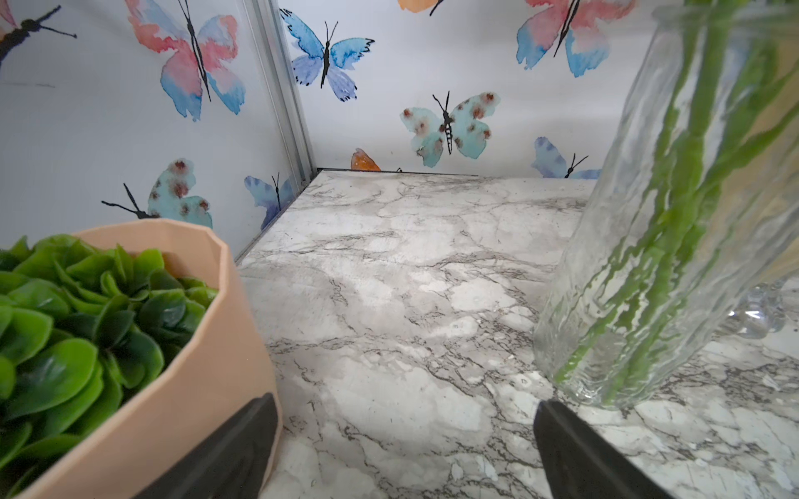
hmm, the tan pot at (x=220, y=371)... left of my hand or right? Left
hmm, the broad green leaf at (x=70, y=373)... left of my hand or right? Left
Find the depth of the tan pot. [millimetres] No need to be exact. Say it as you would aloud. One hundred seven millimetres
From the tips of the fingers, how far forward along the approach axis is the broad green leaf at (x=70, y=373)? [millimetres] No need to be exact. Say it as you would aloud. Six millimetres
